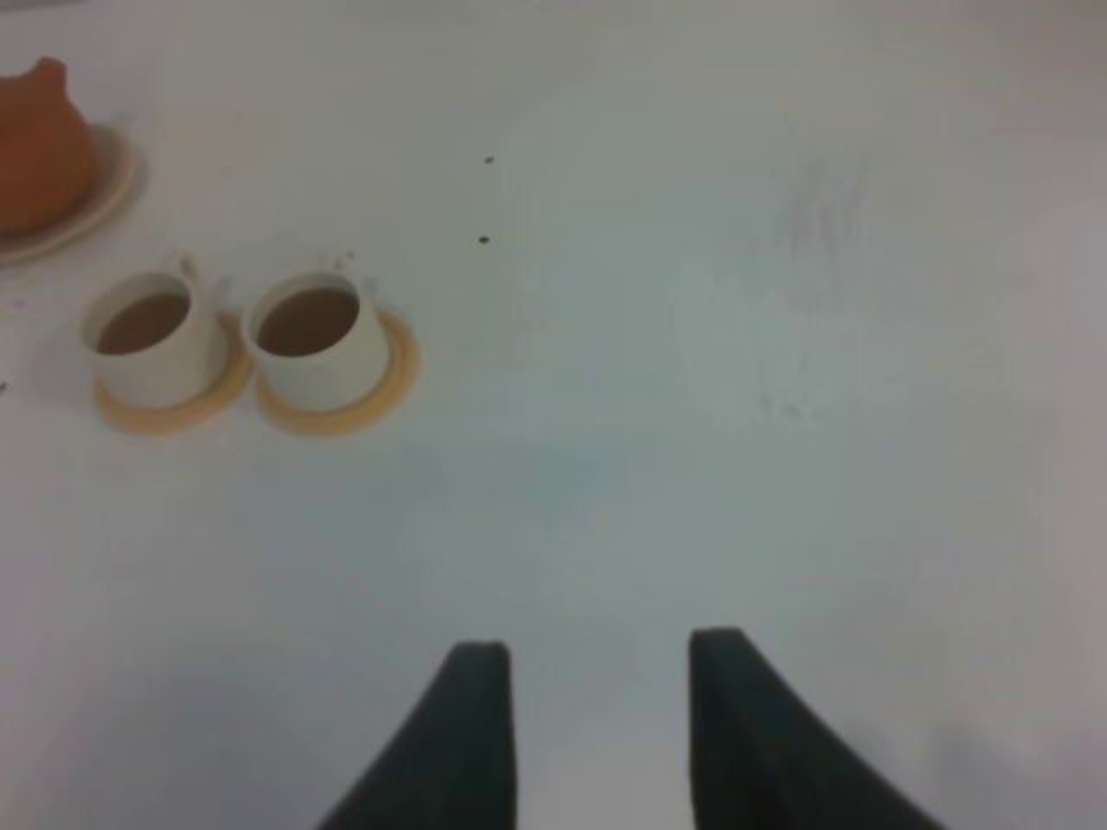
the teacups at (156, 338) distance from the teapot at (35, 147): 14.9cm.
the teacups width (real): 5.5cm.
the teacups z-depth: 45.6cm.
